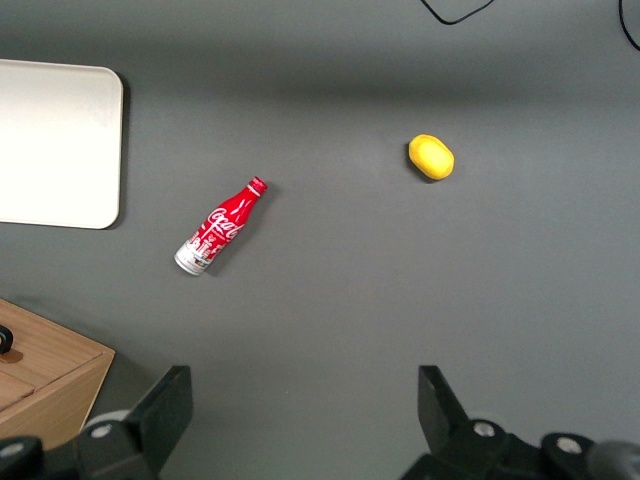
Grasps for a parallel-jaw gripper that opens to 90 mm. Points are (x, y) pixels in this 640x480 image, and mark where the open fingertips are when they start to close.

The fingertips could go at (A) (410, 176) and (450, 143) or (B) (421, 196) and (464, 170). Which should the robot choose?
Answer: A

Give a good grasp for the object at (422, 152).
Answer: [[412, 173], [445, 142]]

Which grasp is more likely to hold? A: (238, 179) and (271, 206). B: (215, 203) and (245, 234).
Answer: B

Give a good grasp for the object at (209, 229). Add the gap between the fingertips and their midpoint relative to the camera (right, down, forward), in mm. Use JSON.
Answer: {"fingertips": [[208, 210], [240, 239]], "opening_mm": 71, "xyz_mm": [-165, -26, 638]}

